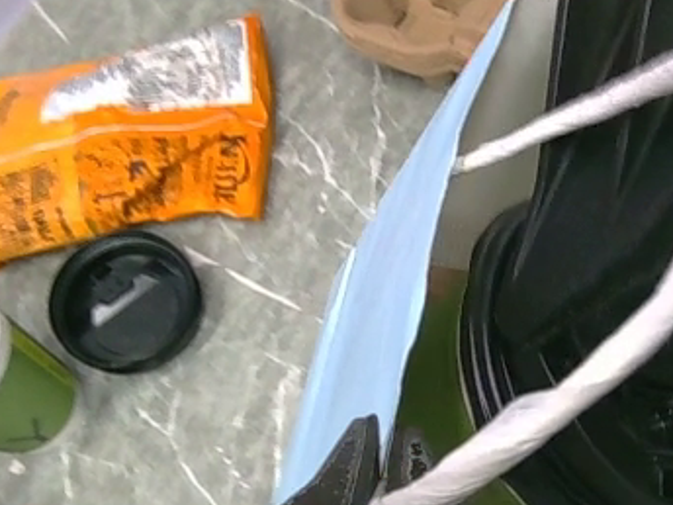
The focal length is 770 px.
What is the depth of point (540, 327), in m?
0.15
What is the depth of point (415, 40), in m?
0.54
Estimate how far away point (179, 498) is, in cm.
46.4
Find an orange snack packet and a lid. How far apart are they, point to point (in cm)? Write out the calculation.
Orange snack packet: pixel (53, 159), depth ≈ 51.7 cm
Lid: pixel (126, 296), depth ≈ 49.4 cm
Difference across the image ≈ 11.1 cm
Depth difference = 51.7 - 49.4 = 2.3 cm
Total distance = sqrt(difference across the image^2 + depth difference^2) = sqrt(11.1^2 + 2.3^2) = 11.3 cm
